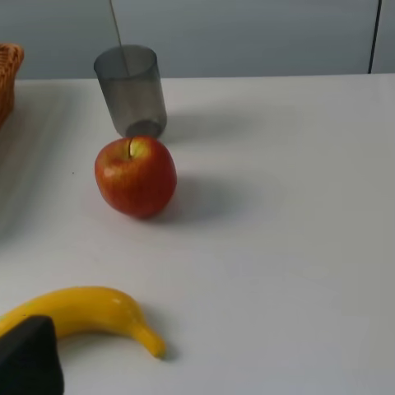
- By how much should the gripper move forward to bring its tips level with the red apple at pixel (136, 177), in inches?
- Approx. 13.2 inches.
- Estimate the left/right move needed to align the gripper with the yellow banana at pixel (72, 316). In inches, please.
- Left: 5.2 inches.
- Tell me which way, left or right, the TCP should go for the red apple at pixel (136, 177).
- Left.
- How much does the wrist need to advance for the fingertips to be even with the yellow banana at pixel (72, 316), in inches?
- Approx. 9.1 inches.
